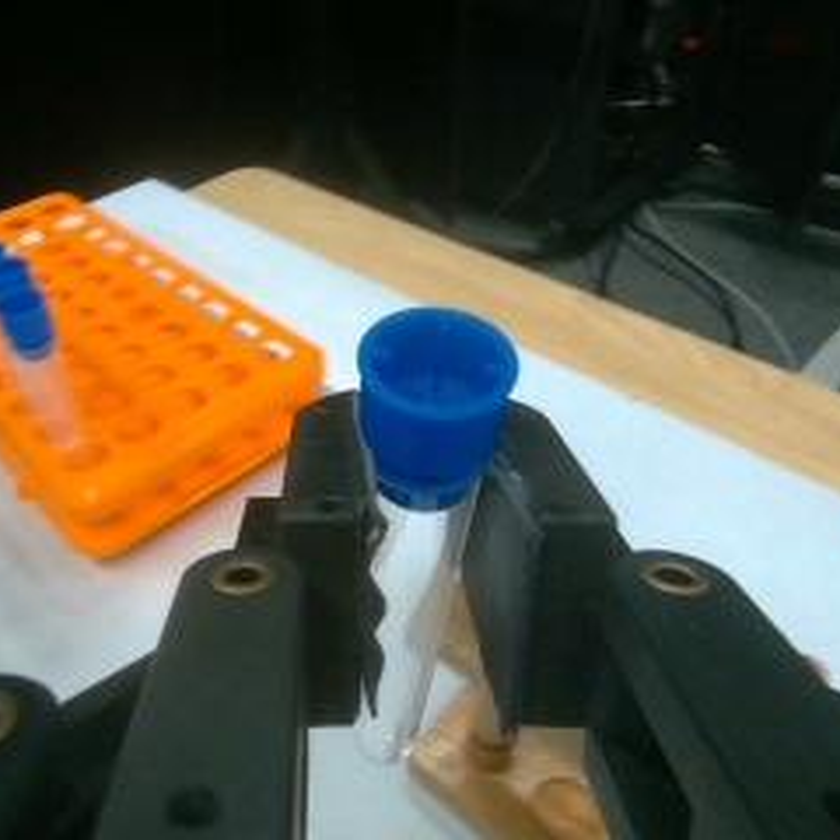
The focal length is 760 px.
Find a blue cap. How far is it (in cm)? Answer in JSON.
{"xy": [439, 362], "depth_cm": 8.2}
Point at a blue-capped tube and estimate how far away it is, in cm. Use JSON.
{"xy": [22, 313], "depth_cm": 22.9}
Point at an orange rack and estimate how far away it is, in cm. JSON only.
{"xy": [194, 376], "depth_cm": 31.7}
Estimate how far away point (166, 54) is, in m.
1.314
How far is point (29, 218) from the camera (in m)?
0.435
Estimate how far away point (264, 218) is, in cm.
56.8
